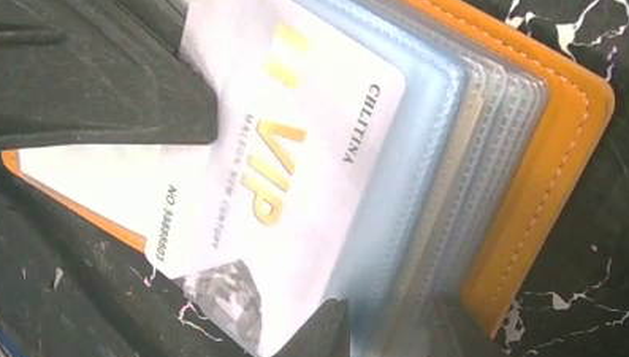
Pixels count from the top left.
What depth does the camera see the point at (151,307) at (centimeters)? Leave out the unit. 24
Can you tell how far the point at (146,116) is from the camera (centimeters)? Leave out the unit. 16
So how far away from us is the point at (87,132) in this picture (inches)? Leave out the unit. 6
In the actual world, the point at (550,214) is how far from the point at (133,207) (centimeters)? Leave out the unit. 11
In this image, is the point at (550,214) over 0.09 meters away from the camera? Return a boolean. true
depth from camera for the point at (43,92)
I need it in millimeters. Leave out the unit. 154
